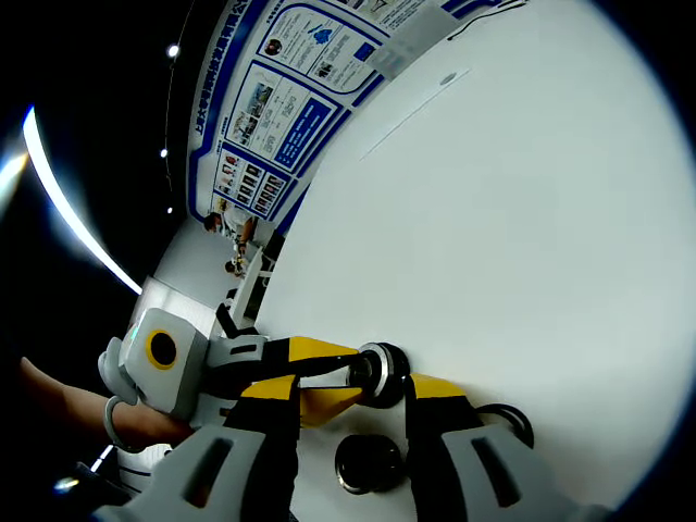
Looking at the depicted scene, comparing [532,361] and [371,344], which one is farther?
[371,344]

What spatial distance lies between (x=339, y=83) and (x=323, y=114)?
0.391 meters

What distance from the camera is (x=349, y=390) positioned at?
0.399 feet

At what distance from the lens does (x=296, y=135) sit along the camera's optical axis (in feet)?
6.953

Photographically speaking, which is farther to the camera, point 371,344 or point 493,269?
point 371,344

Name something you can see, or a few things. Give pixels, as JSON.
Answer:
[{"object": "loose black ring", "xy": [506, 413]}]

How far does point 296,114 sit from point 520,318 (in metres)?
2.476

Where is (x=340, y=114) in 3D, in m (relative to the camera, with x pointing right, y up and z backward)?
(-0.111, 1.486, -1.862)

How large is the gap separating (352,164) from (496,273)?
0.453 m

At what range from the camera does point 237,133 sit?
83.09 inches

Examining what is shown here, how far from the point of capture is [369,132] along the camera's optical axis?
0.518 meters

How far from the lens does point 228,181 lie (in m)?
2.821

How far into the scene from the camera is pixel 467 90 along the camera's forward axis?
0.685 ft

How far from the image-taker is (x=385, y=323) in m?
0.170

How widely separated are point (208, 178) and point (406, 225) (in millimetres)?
3683

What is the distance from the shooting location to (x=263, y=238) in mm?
2326

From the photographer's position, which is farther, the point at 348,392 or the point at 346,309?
the point at 346,309

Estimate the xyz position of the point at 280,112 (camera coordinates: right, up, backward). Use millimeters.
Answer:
(-735, 1591, -1867)
